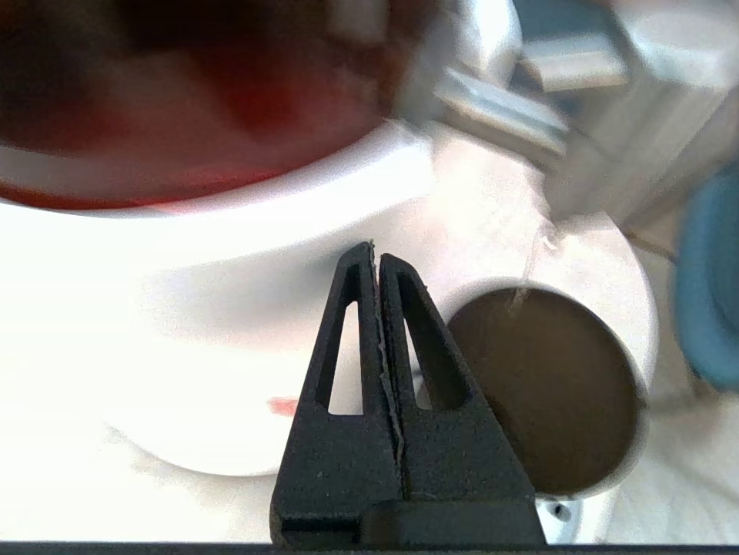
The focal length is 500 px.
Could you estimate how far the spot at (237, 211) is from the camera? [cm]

10.7 cm

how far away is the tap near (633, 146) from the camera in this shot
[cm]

11.5 cm

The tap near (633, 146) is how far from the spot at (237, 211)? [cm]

8.7 cm

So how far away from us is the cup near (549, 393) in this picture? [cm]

19.8 cm

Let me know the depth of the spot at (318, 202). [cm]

11.2 cm

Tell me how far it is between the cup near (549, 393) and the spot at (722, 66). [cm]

12.8 cm

